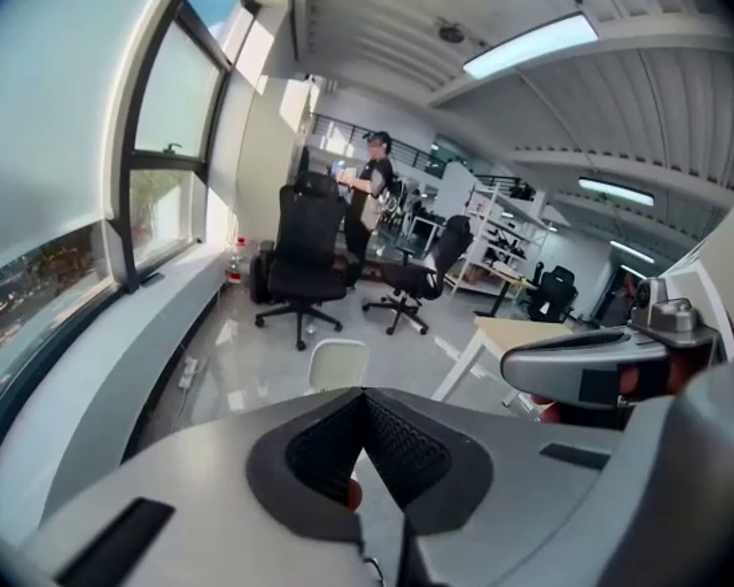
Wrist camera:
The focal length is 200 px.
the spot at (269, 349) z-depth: 120cm
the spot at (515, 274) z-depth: 231cm
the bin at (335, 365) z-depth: 63cm
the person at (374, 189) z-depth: 170cm
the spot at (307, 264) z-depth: 146cm
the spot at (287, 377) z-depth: 106cm
